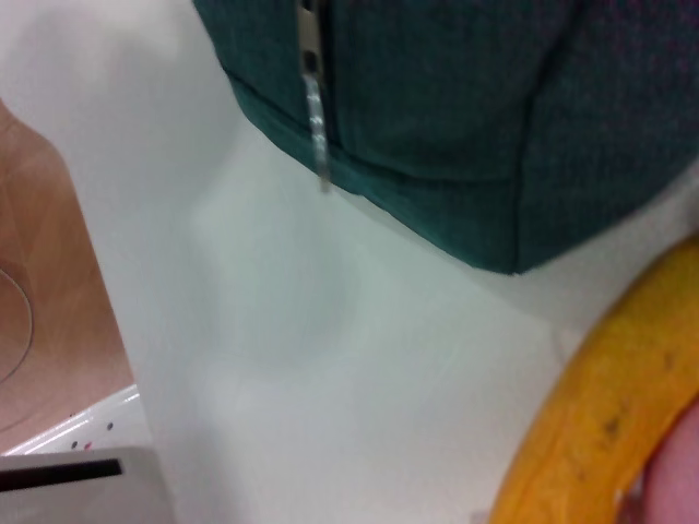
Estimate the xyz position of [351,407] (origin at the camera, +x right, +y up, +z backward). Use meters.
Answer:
(-0.002, -0.056, -0.256)

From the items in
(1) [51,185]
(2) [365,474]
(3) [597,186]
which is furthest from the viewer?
(1) [51,185]

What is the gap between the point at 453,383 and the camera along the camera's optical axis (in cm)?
24.5

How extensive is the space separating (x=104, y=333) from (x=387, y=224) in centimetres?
108.9

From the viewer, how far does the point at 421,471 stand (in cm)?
24.4

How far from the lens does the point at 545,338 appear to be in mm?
238

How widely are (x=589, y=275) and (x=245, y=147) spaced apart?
15.4cm

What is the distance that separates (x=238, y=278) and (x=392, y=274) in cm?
6.8

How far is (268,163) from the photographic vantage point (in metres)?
0.287

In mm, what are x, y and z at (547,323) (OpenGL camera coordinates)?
(69, -21, -238)

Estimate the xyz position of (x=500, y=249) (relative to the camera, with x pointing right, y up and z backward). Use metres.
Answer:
(0.045, 0.005, -0.206)

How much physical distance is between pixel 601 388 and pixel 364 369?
9.2 cm

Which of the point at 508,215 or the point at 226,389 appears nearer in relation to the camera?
the point at 508,215

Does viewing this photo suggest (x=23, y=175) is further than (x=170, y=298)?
Yes

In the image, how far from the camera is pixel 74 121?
0.325 metres

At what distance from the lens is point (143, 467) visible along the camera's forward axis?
0.704 meters

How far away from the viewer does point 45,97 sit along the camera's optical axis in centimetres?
33.3

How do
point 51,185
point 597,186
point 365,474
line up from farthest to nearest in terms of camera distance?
1. point 51,185
2. point 365,474
3. point 597,186

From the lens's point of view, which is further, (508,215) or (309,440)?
(309,440)

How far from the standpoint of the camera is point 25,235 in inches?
52.28

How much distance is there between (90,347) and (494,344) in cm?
114.0

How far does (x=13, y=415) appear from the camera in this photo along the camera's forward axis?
127.3cm

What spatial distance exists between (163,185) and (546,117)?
0.665 ft
